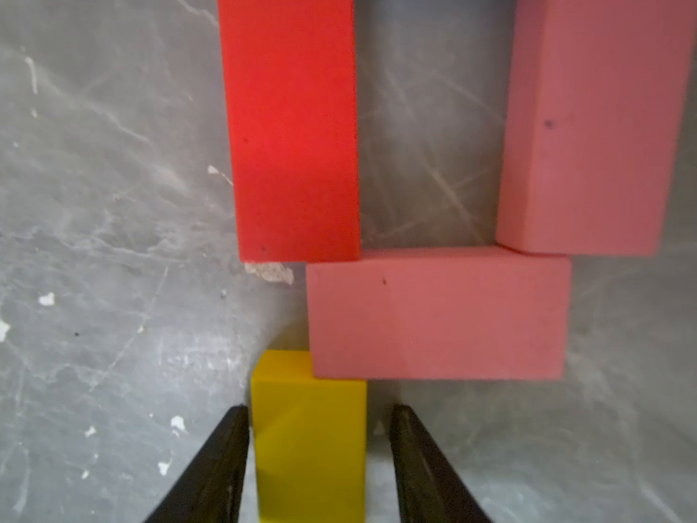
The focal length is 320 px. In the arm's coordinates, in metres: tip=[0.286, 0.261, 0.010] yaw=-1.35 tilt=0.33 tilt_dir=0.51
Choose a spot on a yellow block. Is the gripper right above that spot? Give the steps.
Yellow block: pixel (308, 437)
Spot straight below the gripper: (315, 424)
Gap right in the picture ~ 0.000 m
Gap up in the picture ~ 0.003 m
Picture right, in the arm's axes = (cos(yaw), sin(yaw)) = (cos(-1.35), sin(-1.35)) = (0.219, -0.976)
Picture up, in the arm's axes = (-sin(yaw), cos(yaw)) = (0.976, 0.219)
Move = gap right * picture right + gap up * picture up = 0.000 * (0.219, -0.976) + 0.003 * (0.976, 0.219) = (0.003, 0.001) m
Goal = tip + move = (0.286, 0.261) + (0.003, 0.001) = (0.289, 0.262) m
Distance to move = sqrt(0.003**2 + 0.001**2) = 0.003 m
Lined up (within 0.02 m)? 0.003 < 0.02, so yes
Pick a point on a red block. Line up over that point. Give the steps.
Red block: pixel (292, 112)
Spot straight below the gripper: (315, 424)
Gap right in the picture ~ -0.004 m
Gap up in the picture ~ 0.081 m
Picture right, in the arm's axes = (cos(yaw), sin(yaw)) = (cos(-1.35), sin(-1.35)) = (0.219, -0.976)
Picture up, in the arm's axes = (-sin(yaw), cos(yaw)) = (0.976, 0.219)
Move = gap right * picture right + gap up * picture up = -0.004 * (0.219, -0.976) + 0.081 * (0.976, 0.219) = (0.078, 0.022) m
Goal = tip + move = (0.286, 0.261) + (0.078, 0.022) = (0.364, 0.283) m
Distance to move = sqrt(0.078**2 + 0.022**2) = 0.081 m
Lined up to begin with (within 0.02 m)? 0.081 >= 0.02, so no
